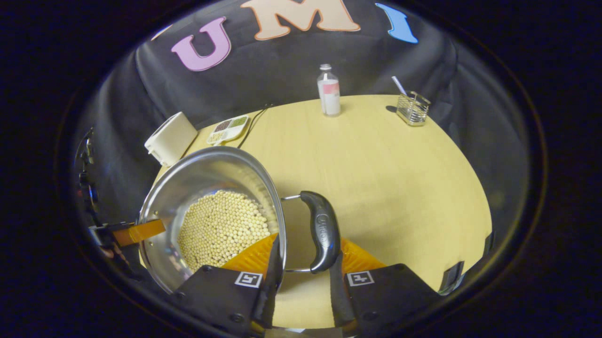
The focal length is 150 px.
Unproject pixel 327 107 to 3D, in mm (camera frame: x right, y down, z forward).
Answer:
(65, -185, 341)

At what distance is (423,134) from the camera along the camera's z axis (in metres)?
0.26

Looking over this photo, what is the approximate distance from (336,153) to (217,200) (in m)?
0.23

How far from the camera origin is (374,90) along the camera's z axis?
1.678 feet

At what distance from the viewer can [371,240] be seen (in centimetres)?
15.7

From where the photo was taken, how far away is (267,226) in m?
0.19

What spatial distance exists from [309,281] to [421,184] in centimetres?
23.4

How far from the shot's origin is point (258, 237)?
0.18 m

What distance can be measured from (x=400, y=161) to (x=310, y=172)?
16.7 cm

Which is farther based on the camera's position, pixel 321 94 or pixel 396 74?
pixel 396 74

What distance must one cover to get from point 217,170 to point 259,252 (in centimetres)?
17.2

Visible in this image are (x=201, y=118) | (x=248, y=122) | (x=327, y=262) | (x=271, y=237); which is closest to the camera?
(x=327, y=262)

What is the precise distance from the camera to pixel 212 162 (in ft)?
0.68

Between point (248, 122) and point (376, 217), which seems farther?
point (248, 122)

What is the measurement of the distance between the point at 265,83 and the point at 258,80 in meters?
0.04

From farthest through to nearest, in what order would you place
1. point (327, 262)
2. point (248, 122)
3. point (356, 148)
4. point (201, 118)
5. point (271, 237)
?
1. point (201, 118)
2. point (248, 122)
3. point (356, 148)
4. point (271, 237)
5. point (327, 262)

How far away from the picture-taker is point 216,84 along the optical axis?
0.47 m

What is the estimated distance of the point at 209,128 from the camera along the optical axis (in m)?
0.47

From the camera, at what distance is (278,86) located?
0.52 metres

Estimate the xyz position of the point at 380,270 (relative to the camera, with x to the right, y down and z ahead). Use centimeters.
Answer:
(4.7, 6.7, 6.3)

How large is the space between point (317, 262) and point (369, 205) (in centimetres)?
13.1

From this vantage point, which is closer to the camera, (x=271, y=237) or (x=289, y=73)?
(x=271, y=237)

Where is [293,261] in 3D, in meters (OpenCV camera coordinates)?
(-0.011, 0.132, 0.166)
